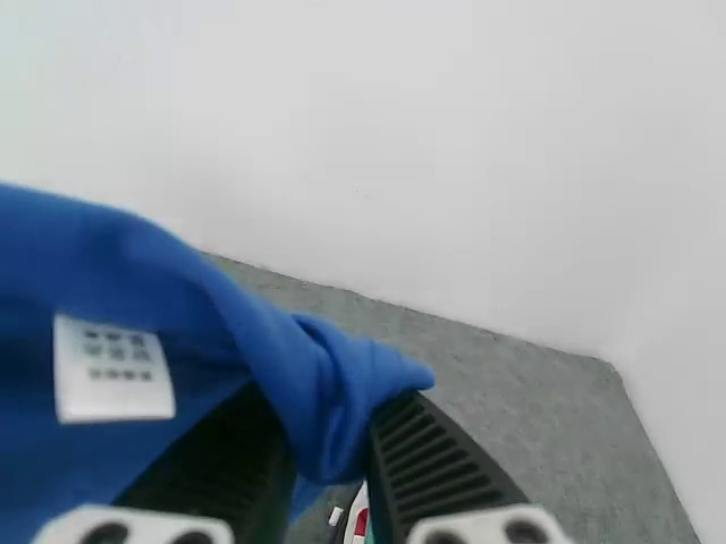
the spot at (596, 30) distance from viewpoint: 46.7 centimeters
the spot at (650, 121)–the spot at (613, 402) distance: 33.6 centimeters
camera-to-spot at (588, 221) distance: 58.9 centimeters
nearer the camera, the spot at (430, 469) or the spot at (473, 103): the spot at (430, 469)
